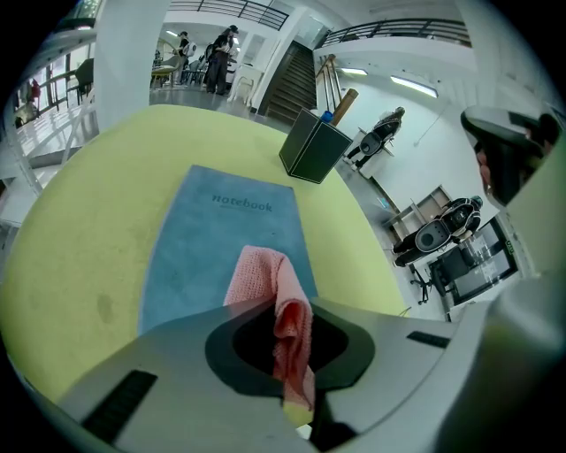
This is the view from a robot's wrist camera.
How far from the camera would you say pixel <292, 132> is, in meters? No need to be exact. about 0.24 m
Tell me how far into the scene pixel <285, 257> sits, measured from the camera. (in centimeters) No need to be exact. about 12 cm
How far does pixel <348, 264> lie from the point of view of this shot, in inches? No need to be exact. about 7 in
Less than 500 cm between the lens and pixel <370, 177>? yes
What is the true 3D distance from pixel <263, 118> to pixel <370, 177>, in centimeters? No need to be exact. about 247 cm
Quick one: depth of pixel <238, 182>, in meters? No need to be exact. about 0.16 m
